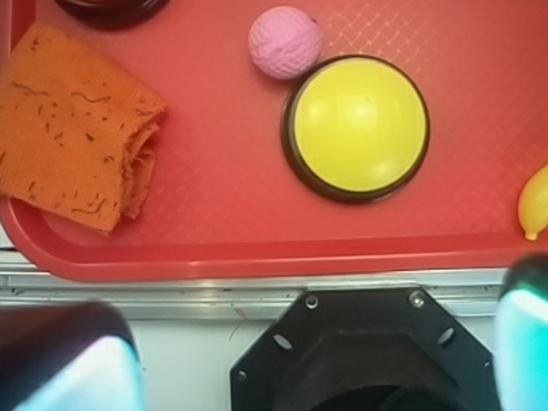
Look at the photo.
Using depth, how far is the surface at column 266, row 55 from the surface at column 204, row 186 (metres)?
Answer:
0.09 m.
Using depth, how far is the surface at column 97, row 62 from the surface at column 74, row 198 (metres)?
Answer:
0.08 m.
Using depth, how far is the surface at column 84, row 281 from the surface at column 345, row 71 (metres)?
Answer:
0.21 m.
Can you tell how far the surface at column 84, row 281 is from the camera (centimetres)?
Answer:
31 cm.
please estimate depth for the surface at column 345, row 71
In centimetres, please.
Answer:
27 cm.
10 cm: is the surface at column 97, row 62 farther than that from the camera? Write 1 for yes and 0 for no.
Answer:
1
